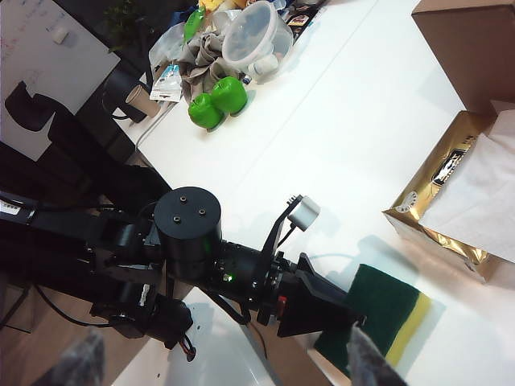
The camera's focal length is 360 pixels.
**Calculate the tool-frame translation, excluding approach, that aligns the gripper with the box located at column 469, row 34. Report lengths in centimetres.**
right 16.5 and up 3.7

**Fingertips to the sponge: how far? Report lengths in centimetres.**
28.7

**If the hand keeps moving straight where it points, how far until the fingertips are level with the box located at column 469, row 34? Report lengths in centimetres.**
25.0

